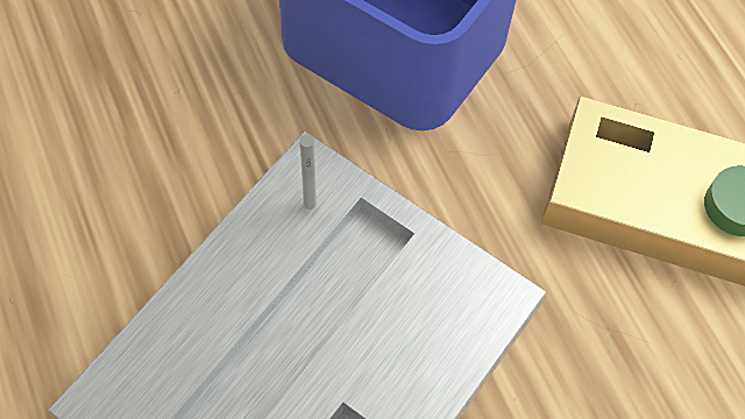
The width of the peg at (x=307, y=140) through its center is 0.6 cm.
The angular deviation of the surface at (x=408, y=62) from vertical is 0 degrees.
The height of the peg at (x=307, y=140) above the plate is 5.3 cm.
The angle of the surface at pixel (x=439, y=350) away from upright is 90 degrees.
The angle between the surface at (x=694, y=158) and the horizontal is 0 degrees.
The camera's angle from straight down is 27 degrees.
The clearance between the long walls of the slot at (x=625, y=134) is 1.2 cm.
